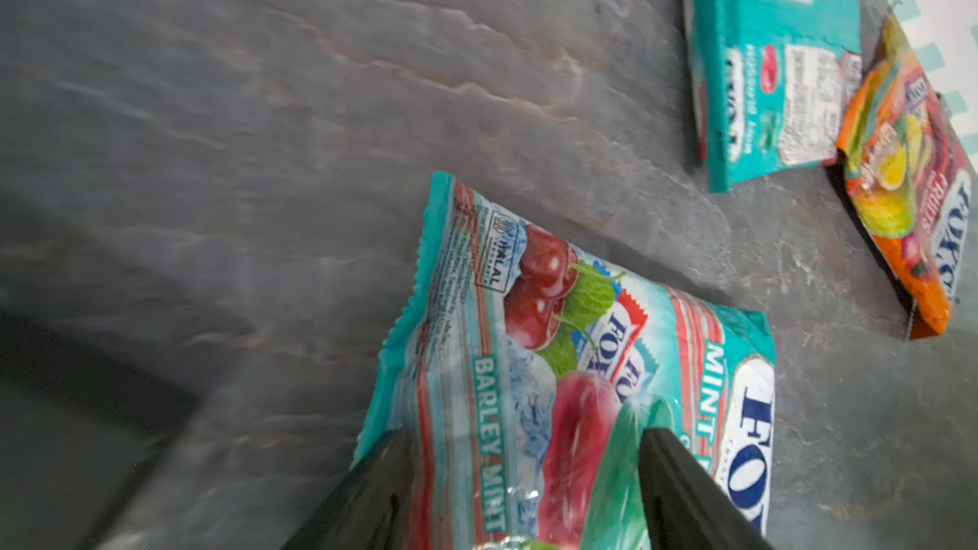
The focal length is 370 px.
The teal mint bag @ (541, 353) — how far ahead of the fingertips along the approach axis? 16 mm
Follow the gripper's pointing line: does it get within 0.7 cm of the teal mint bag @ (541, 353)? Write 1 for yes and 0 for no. 0
